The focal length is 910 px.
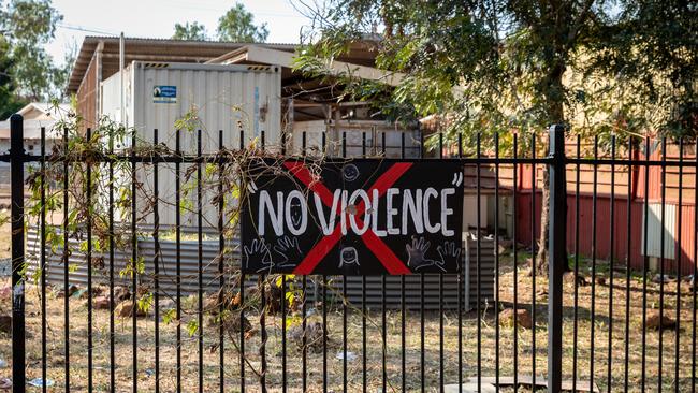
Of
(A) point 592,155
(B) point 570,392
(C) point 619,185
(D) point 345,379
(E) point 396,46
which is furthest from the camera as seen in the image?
(C) point 619,185

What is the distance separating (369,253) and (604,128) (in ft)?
22.9

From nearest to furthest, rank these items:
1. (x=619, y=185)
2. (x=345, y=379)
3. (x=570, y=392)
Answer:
(x=345, y=379), (x=570, y=392), (x=619, y=185)

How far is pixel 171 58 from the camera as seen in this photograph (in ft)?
67.4

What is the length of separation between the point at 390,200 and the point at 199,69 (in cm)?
792

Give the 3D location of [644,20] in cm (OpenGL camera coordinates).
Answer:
(361, 214, -1105)

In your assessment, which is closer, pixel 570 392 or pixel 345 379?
pixel 345 379

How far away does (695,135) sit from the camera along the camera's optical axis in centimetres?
1117

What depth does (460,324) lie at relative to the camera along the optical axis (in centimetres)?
562

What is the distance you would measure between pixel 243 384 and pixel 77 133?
177 centimetres

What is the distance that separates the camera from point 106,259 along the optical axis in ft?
35.1

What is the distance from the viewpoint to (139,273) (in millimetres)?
5414

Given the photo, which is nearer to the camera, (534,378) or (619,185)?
(534,378)

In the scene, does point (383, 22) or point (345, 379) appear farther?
point (383, 22)

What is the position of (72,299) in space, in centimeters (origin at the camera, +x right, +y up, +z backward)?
(-334, -124, -1095)

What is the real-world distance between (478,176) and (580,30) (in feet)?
23.4

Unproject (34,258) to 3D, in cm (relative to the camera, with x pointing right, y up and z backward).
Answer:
(-182, -36, -525)

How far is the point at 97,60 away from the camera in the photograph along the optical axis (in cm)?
1862

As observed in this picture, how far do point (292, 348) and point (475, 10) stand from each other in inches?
207

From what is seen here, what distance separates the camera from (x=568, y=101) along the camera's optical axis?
37.9 feet

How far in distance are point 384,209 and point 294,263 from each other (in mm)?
632

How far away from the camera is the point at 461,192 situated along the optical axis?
553 centimetres

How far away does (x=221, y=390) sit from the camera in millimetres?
5344
